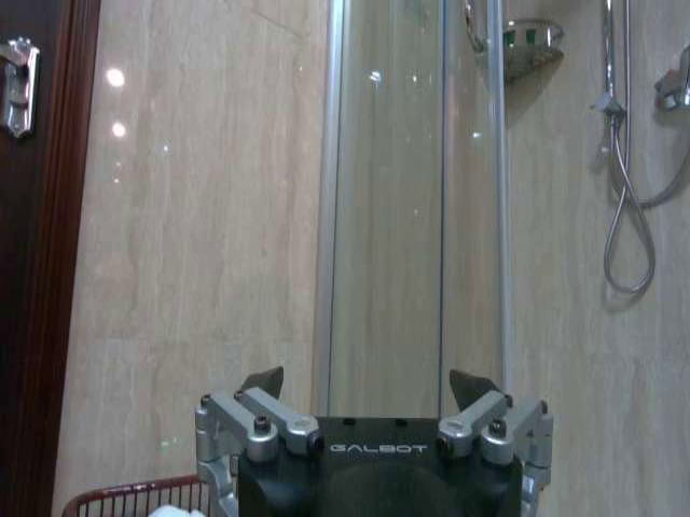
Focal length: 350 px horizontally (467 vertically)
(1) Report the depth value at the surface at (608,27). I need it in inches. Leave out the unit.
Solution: 44.4
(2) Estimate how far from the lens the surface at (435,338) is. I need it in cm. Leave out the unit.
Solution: 59.2
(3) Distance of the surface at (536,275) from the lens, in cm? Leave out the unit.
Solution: 123.0
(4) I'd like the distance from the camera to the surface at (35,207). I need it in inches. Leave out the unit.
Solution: 25.8
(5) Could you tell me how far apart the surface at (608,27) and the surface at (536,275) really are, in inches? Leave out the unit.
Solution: 25.1
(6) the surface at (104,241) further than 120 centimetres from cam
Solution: Nope
